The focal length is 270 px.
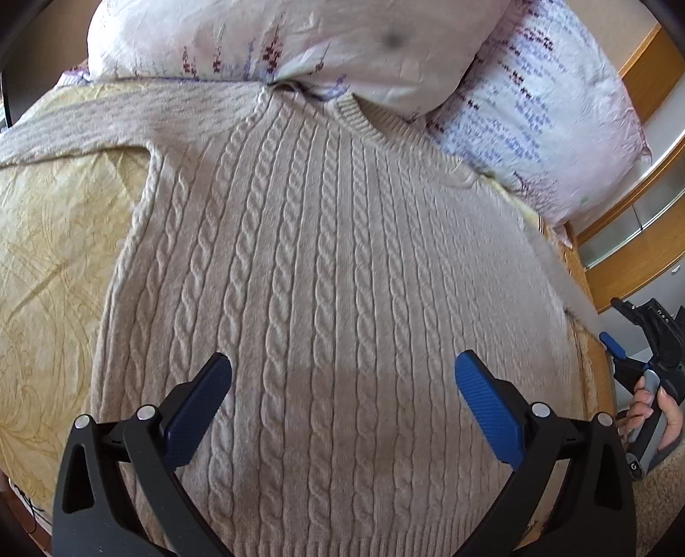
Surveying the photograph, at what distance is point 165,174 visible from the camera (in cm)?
15.2

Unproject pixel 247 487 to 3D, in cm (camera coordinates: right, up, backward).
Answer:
(-4.7, -10.2, -9.7)

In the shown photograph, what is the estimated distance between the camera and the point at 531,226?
1.206ft

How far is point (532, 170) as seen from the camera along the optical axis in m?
0.338

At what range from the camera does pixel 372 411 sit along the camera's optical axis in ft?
0.467

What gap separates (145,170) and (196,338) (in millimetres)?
150

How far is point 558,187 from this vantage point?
340 mm

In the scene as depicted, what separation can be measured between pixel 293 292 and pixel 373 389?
2.96 inches

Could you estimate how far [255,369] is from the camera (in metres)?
0.131

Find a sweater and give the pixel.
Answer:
(337, 301)

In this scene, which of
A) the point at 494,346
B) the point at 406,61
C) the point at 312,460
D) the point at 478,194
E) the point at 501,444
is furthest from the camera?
the point at 478,194

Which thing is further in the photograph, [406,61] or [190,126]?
[406,61]

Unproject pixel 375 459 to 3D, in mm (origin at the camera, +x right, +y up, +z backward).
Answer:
(19, -104, -130)

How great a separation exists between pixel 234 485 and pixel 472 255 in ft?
0.917

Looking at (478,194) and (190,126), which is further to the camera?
(478,194)

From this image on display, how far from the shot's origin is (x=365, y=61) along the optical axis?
23.2 cm

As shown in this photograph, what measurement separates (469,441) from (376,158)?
0.280 m

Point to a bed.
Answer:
(48,257)

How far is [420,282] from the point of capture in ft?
0.686
